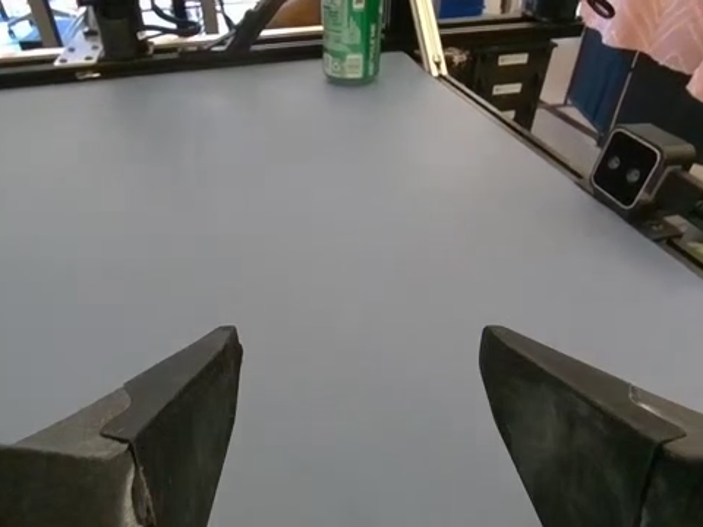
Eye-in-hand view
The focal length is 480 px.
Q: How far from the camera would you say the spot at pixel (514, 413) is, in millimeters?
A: 93 millimeters
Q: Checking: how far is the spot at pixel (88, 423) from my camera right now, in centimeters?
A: 6.1 centimeters
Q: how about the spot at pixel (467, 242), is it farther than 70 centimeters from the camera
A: no
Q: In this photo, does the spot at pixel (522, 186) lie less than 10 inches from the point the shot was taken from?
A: no
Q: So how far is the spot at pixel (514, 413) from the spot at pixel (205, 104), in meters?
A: 0.512 meters
